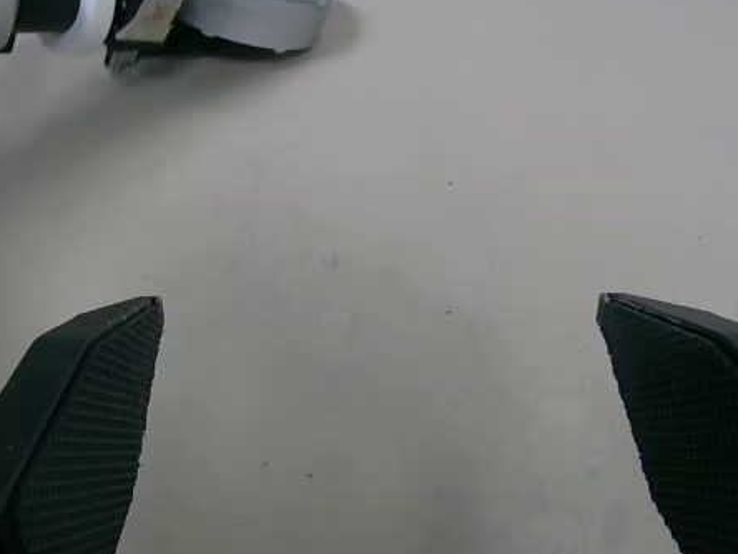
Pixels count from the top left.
Compute the depth of the motor housing at [266, 10] in camera coordinates.
=> 0.264 metres.
Depth-wise, the surface at [682, 484] or the surface at [37, 416]: which comes first?
=> The surface at [37, 416].
Tell me how far into the scene the surface at [339, 230] sits, measured from the camera.
=> 0.223 metres.
I'm wondering how far the surface at [682, 484] is from the motor housing at [266, 10].
=> 0.238 metres.
Depth reading at the surface at [353, 267]?
=> 0.212 metres.
dist the surface at [253, 316] to the surface at [339, 230]?
=> 0.044 metres.
